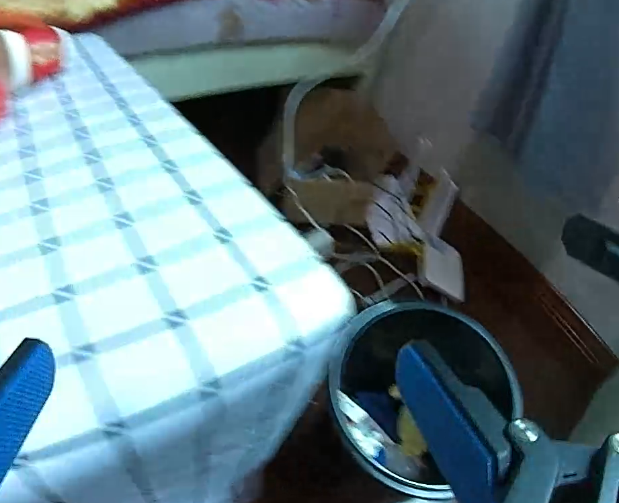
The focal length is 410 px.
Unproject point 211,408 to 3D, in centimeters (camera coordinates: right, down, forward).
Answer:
(-4.2, 7.2, 17.4)

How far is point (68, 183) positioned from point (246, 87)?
2.094 ft

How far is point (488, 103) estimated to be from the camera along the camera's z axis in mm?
651

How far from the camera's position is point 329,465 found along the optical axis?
21.96 inches

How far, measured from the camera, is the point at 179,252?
209mm

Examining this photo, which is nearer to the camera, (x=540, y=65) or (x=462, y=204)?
(x=540, y=65)

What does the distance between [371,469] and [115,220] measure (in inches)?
11.83

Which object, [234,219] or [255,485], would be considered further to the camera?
[255,485]

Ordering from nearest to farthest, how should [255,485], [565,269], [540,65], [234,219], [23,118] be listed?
[234,219], [23,118], [255,485], [540,65], [565,269]

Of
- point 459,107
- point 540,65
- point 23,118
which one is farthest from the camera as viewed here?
point 459,107

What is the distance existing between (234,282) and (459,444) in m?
0.14

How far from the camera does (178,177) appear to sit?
0.25 metres

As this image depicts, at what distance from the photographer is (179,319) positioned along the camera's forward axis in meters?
0.18

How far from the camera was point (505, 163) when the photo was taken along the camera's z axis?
84.4cm

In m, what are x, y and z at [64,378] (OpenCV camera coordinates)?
(-0.101, 0.056, 0.146)

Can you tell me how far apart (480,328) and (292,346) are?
365 millimetres

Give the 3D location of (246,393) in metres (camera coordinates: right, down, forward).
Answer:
(-0.028, 0.069, 0.189)

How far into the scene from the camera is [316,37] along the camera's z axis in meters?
0.81

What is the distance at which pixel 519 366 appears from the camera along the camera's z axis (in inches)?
29.59

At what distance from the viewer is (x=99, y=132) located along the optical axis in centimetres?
27.9

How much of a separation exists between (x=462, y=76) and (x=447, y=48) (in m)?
0.07

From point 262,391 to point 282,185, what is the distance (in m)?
0.68

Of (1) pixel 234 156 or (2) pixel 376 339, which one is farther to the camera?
(1) pixel 234 156
